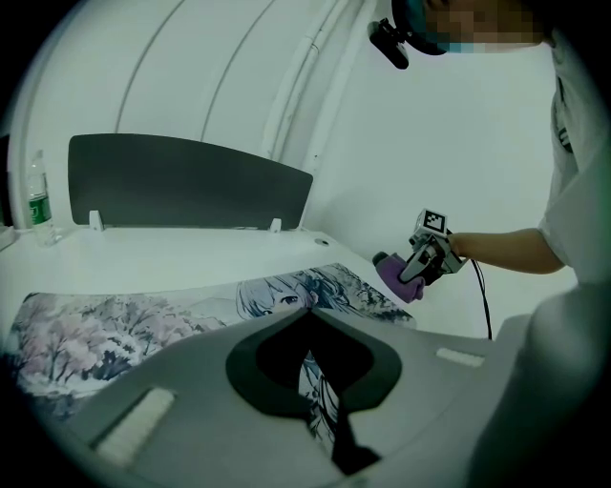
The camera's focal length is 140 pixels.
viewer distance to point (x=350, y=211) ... 64.7 centimeters
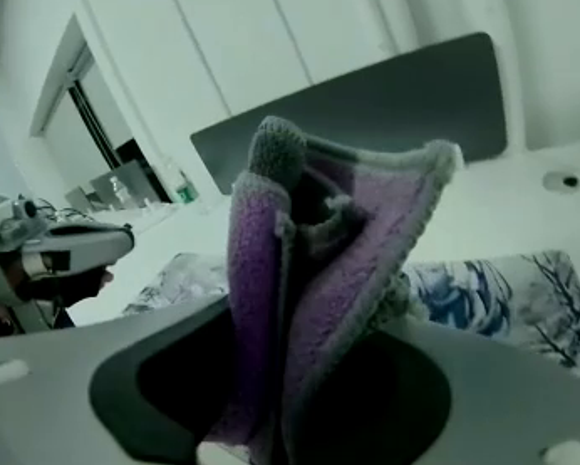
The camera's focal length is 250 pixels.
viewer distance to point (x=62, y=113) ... 144.5 centimeters
